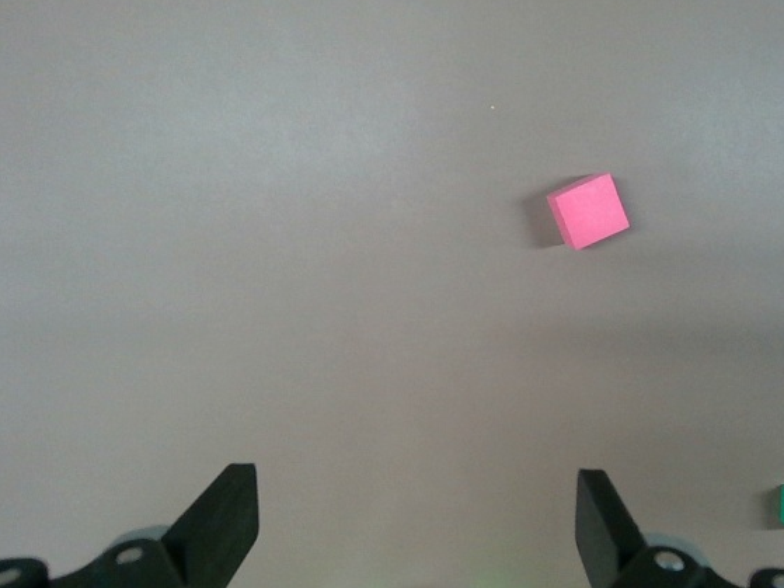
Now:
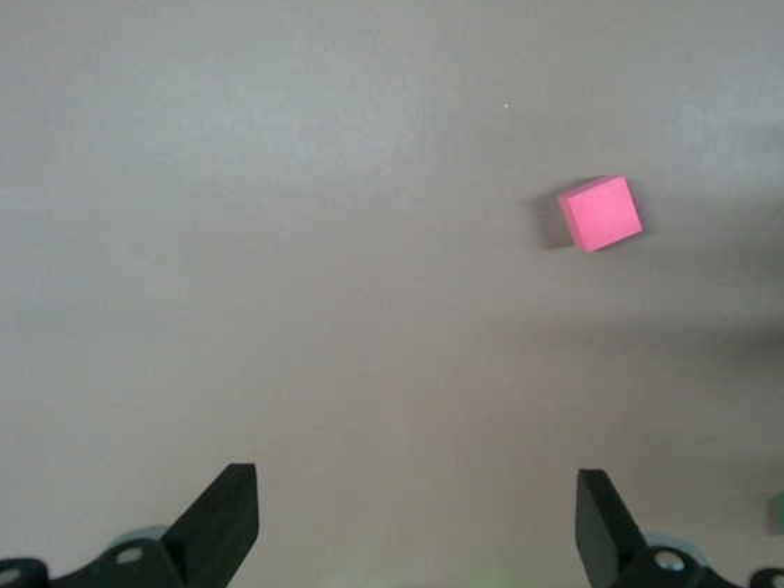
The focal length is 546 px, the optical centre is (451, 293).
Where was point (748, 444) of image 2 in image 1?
[742, 439]
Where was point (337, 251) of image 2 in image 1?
[329, 255]
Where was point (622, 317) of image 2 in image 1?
[613, 315]
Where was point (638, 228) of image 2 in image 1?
[625, 225]
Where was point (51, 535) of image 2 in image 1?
[53, 541]
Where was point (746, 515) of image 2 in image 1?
[743, 511]
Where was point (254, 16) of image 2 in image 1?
[243, 24]
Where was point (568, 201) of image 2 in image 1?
[556, 199]
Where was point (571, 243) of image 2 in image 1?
[560, 241]
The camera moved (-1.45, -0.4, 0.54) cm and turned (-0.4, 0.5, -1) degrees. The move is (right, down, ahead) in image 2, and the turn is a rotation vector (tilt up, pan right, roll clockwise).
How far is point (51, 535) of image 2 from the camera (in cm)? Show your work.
Same point in image 1: (53, 541)
Lens distortion: small
Corrected for the turn = (53, 541) rotated by (0.4, -0.5, 1) degrees = (43, 531)
Disparity in x = 43 − 51 = -8 px, too small to triangulate
Estimated depth ≈ 70.8 cm
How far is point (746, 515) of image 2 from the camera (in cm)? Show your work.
Same point in image 1: (743, 511)
Lens distortion: small
Corrected for the turn = (743, 511) rotated by (0.4, -0.5, 1) degrees = (732, 511)
Disparity in x = 732 − 746 = -14 px
Pixels from centre = 732 − 451 = 281 px
Depth = (focal length × move right − pixels from centre × move ahead) / disparity = (546 × (-1.45) − 281 × 0.54) / (-14) = (-791.7 − 151.74) / (-14) = -943.44 / (-14) = 67.4 cm
